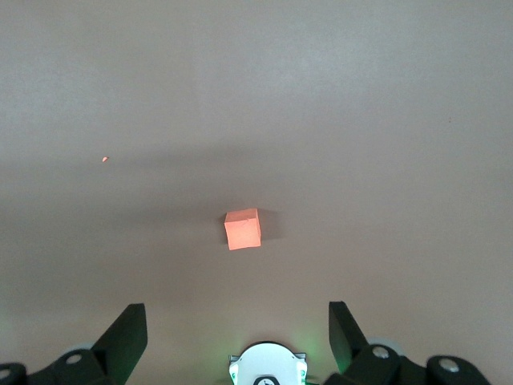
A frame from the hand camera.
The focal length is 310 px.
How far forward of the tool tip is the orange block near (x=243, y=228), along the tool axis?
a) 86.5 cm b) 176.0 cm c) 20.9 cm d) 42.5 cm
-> d
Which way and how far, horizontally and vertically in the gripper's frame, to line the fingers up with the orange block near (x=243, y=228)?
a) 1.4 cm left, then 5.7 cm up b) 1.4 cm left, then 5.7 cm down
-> b
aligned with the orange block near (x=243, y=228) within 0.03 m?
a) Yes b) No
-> b
